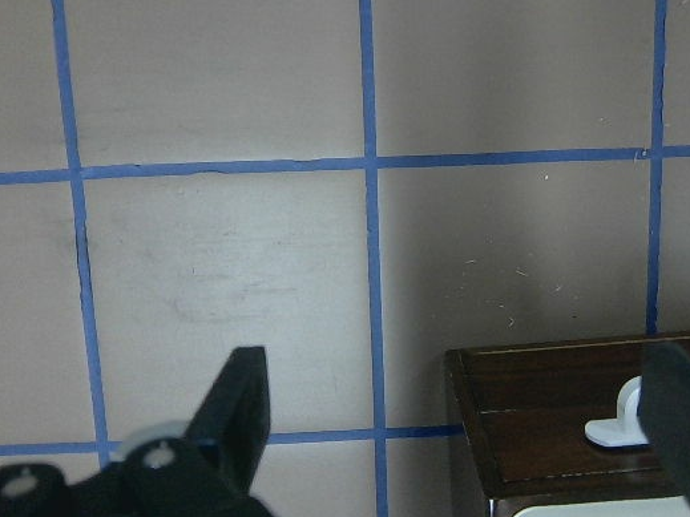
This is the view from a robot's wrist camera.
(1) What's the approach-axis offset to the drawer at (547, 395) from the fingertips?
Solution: 268 mm from the fingertips.
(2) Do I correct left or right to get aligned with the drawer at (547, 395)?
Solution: Should be right.
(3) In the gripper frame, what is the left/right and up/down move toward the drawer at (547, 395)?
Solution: Shift 83 mm to the right and 162 mm down.
